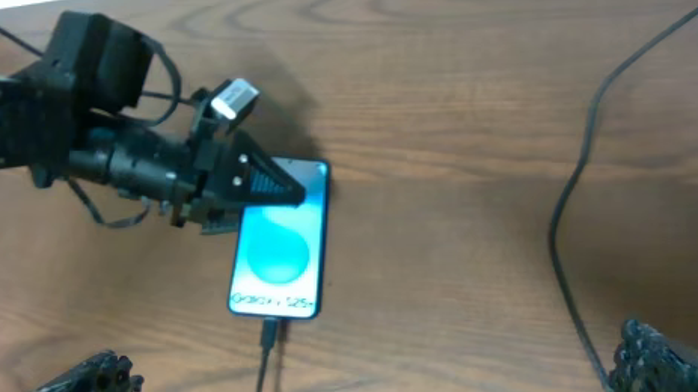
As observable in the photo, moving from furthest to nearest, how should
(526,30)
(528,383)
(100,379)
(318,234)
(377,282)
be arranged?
(526,30)
(318,234)
(377,282)
(528,383)
(100,379)

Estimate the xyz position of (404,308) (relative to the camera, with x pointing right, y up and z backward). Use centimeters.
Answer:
(4.5, -9.2, -39.8)

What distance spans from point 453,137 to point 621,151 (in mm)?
144

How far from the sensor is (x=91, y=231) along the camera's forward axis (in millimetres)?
543

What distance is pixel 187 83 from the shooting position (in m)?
0.62

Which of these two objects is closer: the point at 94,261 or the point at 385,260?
the point at 385,260

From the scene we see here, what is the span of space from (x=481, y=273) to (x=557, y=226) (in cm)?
7.2

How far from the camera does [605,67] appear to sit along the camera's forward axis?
0.45 metres

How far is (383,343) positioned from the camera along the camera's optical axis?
15.31 inches

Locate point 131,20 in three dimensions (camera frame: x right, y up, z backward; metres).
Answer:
(-0.322, 0.261, -0.728)

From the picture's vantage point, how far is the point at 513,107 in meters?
0.46

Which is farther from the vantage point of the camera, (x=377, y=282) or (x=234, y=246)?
(x=234, y=246)

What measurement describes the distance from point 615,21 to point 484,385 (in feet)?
1.22

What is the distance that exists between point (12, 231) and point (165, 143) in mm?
330

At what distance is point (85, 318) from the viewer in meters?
0.49

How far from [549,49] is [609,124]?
106 millimetres

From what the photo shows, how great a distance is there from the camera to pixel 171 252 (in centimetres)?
49.6

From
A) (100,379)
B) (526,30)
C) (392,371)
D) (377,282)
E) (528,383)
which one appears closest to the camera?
(100,379)

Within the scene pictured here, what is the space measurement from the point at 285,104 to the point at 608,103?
32.5 centimetres

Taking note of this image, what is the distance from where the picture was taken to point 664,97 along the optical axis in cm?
42.2

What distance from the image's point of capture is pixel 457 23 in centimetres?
53.5

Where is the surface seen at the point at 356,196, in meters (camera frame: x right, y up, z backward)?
(0.007, -0.001, -0.464)

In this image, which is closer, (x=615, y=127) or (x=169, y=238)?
(x=615, y=127)
